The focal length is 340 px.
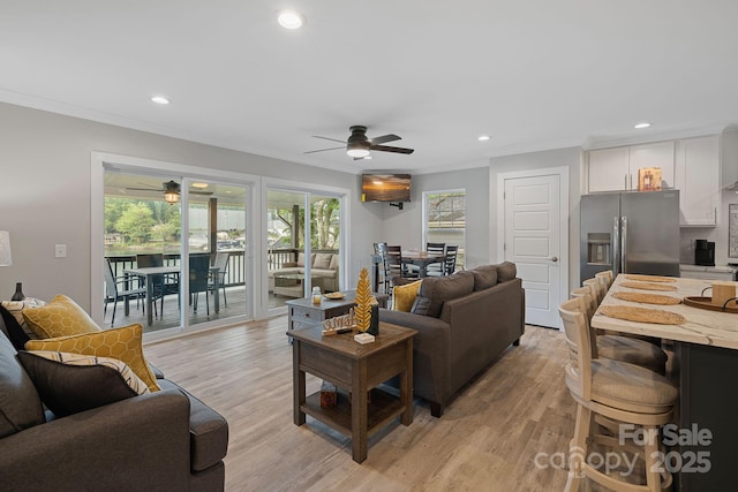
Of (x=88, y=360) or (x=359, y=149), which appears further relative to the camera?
(x=359, y=149)

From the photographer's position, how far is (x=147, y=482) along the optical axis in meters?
1.20

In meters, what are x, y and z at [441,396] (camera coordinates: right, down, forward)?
(0.52, 1.09, 2.46)

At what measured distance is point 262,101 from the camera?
3.33 metres

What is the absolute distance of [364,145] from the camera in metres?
3.81

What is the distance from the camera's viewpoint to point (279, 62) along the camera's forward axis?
256cm

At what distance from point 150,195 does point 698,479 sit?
5247mm

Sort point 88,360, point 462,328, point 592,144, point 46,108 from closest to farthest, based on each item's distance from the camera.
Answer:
point 88,360
point 462,328
point 46,108
point 592,144

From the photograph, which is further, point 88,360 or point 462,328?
point 462,328

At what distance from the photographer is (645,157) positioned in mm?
4355

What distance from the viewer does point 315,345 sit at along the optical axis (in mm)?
2184

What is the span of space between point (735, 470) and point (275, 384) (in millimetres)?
2833

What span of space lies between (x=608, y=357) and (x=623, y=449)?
57 cm

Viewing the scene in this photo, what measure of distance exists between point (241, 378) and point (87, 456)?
2128mm

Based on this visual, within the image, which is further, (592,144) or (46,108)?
(592,144)

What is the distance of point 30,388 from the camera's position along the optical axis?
3.77 ft

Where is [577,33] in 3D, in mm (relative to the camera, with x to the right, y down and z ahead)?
(1331, -1357, 2188)

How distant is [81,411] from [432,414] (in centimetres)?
207

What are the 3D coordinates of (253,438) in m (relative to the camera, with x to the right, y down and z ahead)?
(-0.75, 1.25, 2.22)

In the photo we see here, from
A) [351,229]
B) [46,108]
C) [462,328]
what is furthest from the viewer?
[351,229]

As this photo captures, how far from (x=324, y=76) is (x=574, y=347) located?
2.57m

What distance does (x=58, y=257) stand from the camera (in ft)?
11.2

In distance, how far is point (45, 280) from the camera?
333 centimetres
